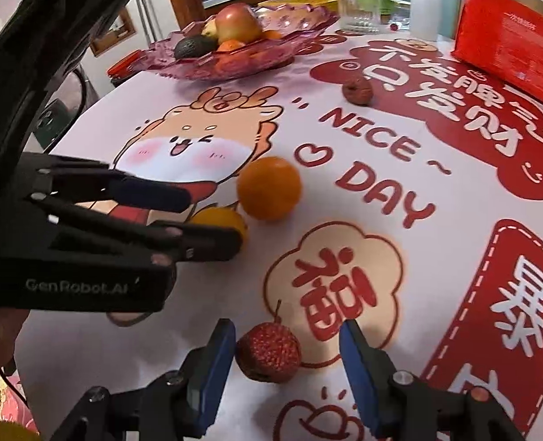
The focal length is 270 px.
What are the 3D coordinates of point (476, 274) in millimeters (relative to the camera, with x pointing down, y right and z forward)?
(30, 129, 134)

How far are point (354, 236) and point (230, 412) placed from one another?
0.417ft

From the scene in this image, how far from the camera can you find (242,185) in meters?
0.166

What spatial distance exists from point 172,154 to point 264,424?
23.7 centimetres

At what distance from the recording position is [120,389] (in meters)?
0.130

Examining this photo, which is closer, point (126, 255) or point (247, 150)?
point (126, 255)

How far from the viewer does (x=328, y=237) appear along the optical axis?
0.549 feet

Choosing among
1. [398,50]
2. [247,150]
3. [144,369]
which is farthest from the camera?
[398,50]

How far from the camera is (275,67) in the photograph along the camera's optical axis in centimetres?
33.0

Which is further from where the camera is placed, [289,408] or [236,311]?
[236,311]

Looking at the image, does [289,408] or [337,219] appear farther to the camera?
[337,219]

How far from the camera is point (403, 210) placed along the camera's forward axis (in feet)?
0.556

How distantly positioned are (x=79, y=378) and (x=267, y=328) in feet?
0.518

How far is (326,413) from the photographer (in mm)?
109

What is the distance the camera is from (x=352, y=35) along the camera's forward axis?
1.289ft

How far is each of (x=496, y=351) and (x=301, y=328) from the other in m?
0.121

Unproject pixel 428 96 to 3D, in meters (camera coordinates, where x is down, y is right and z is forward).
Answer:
(-0.149, 0.175, 0.250)

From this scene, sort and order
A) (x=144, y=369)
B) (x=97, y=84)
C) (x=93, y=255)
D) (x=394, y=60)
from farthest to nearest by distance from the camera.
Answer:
(x=97, y=84)
(x=394, y=60)
(x=144, y=369)
(x=93, y=255)

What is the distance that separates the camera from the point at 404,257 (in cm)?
15.0

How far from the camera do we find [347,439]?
0.098 meters

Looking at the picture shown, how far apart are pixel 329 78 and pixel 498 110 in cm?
21.8

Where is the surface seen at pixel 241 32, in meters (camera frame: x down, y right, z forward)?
(-0.231, -0.040, 0.272)

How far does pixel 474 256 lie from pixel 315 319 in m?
0.114
